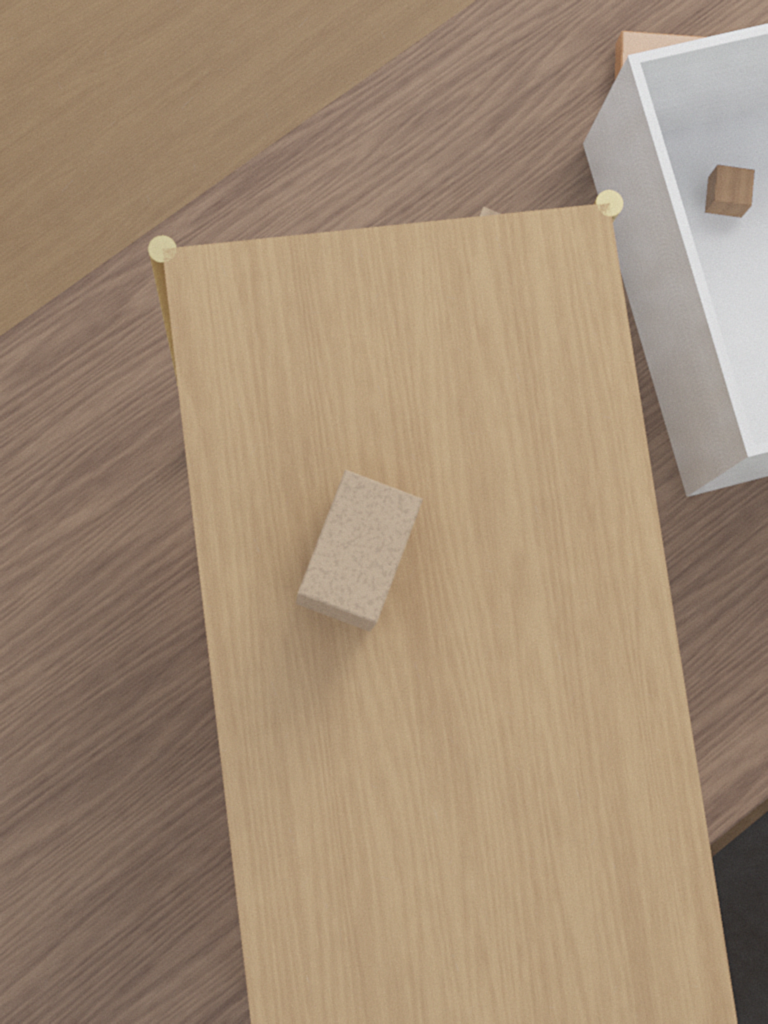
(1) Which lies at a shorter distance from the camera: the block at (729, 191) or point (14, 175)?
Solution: the block at (729, 191)
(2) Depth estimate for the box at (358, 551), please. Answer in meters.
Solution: 0.77 metres
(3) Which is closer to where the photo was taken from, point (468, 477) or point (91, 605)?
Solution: point (468, 477)
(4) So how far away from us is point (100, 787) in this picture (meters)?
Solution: 1.26 metres
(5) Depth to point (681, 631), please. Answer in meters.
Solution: 1.31 metres
